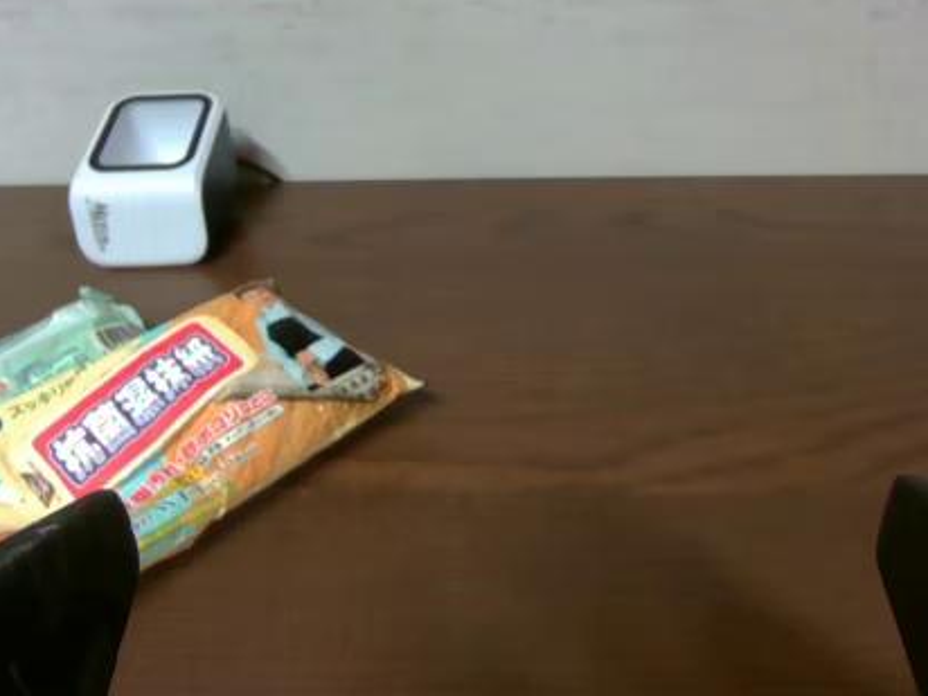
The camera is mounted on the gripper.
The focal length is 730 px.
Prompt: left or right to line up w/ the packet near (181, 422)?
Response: left

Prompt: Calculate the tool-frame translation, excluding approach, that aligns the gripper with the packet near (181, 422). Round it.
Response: left 13 centimeters, down 10 centimeters

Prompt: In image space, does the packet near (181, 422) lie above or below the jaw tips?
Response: above

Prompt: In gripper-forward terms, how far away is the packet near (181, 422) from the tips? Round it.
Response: roughly 18 centimeters

